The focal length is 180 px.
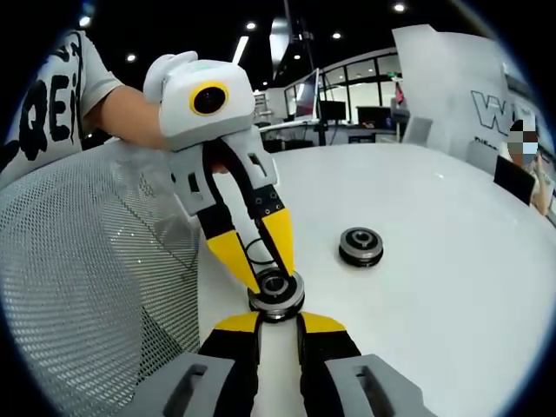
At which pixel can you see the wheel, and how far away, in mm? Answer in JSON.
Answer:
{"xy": [277, 292], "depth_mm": 119}

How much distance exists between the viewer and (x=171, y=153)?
127 millimetres

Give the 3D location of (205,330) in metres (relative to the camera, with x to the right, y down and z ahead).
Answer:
(-0.056, 0.083, 0.113)

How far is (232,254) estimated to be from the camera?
0.382ft

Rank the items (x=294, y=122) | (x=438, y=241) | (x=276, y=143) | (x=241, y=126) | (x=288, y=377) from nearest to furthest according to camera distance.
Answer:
(x=288, y=377)
(x=241, y=126)
(x=438, y=241)
(x=294, y=122)
(x=276, y=143)

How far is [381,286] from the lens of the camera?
130 mm

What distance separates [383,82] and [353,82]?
2.515 ft

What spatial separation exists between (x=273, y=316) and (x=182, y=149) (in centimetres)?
14.6

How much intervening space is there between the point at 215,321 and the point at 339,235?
0.497 ft

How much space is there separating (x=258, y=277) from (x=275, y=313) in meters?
0.032

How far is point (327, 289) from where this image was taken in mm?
138

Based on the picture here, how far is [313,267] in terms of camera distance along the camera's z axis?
6.39 inches

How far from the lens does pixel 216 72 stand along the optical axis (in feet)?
0.296

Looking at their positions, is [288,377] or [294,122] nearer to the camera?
[288,377]

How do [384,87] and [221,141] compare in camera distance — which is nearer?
[221,141]

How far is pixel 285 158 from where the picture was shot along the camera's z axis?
567 millimetres

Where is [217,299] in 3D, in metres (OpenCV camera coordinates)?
(-0.053, 0.066, 0.139)

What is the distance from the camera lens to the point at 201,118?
108mm
